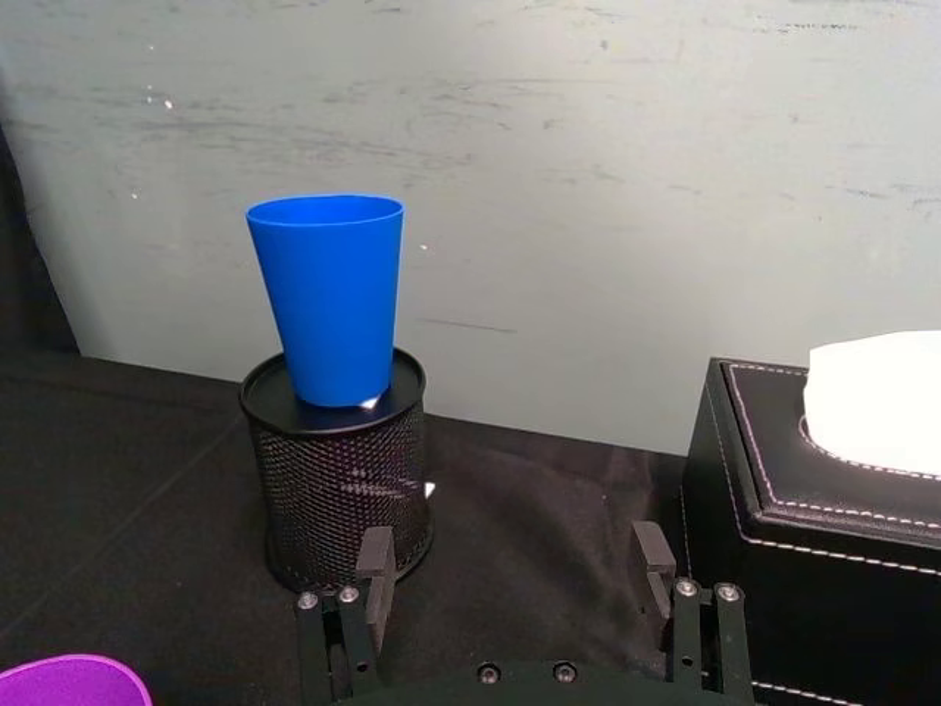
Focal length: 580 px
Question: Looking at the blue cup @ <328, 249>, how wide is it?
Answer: 4.9cm

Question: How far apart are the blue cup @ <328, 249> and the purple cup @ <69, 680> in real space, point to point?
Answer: 15.5cm

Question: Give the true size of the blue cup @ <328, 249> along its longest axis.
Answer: 9.3cm

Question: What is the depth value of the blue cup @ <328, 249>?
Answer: 21.0cm

